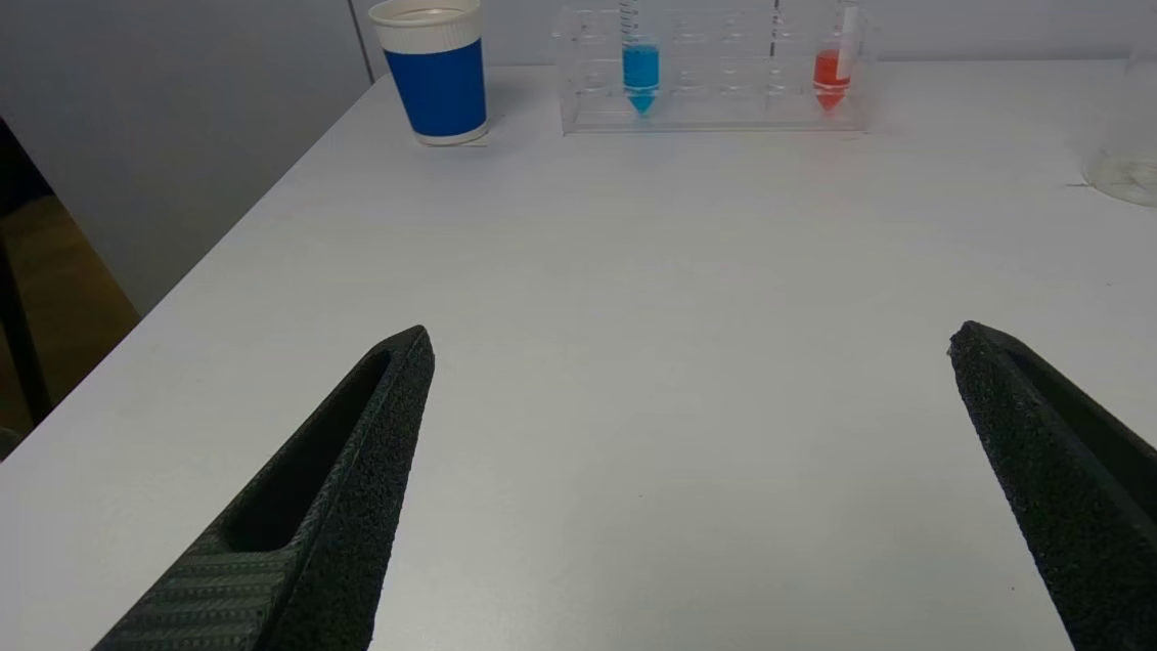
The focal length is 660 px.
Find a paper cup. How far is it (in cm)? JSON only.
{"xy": [443, 98], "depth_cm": 48.1}
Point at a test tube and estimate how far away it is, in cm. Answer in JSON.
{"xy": [638, 44], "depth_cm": 49.6}
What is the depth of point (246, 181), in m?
0.778
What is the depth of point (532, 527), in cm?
24.7
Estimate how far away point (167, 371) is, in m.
0.319
